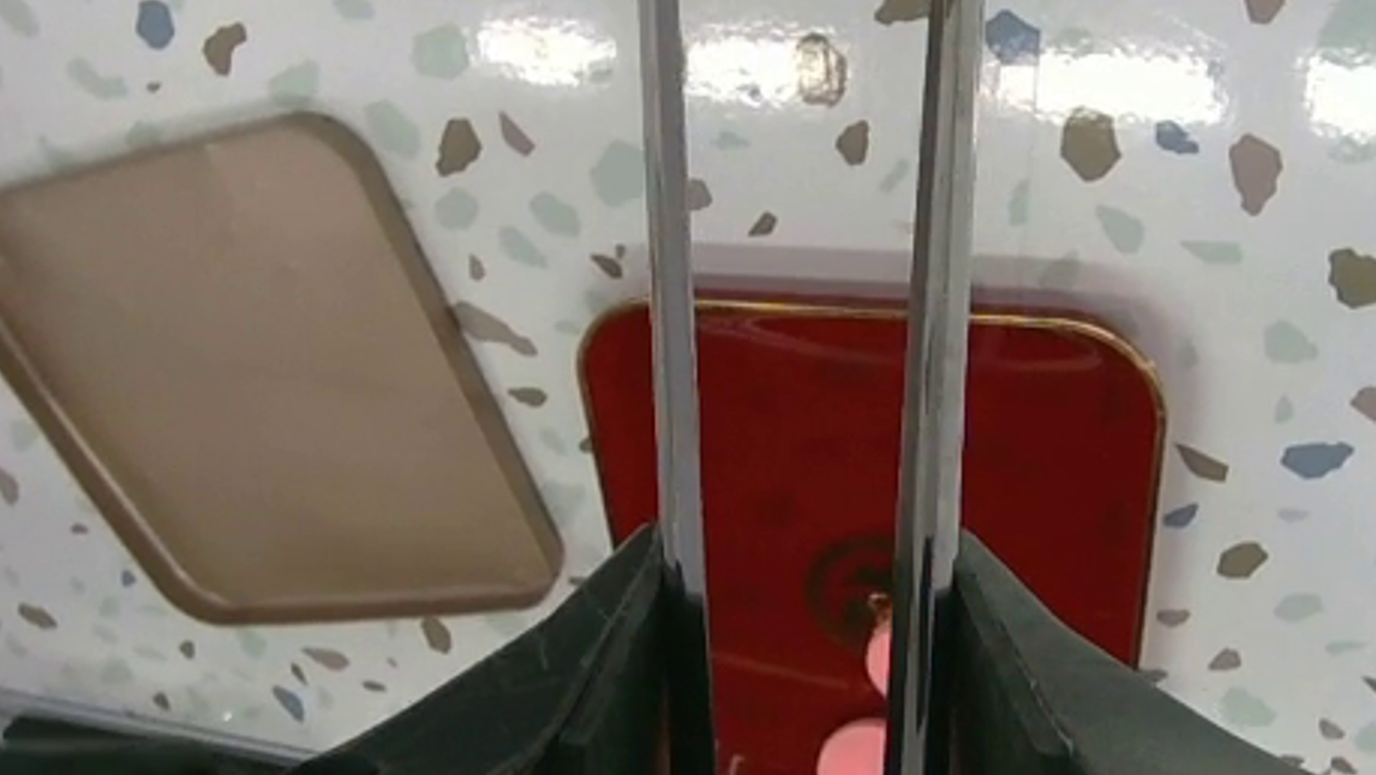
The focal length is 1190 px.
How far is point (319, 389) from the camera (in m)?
0.400
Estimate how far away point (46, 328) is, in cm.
41.5
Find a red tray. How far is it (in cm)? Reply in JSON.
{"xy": [800, 376], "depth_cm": 35.2}
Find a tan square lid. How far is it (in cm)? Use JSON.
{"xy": [211, 313], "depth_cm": 39.3}
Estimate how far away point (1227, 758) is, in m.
0.077
